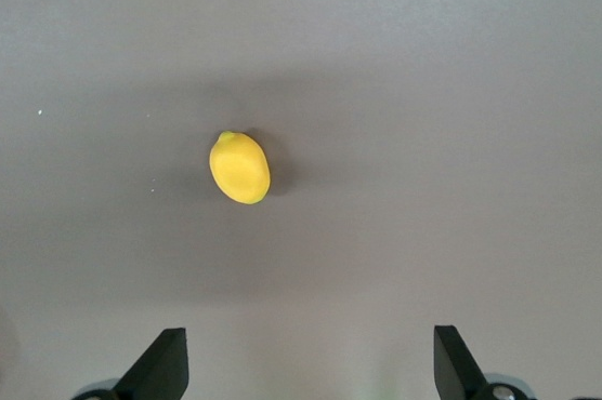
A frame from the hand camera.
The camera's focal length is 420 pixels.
Query: alignment move for the yellow lemon?
Result: left: 9.7 cm, up: 3.4 cm
Query: 50 cm forward along the gripper axis — would that still leave it short of the yellow lemon?
Result: no
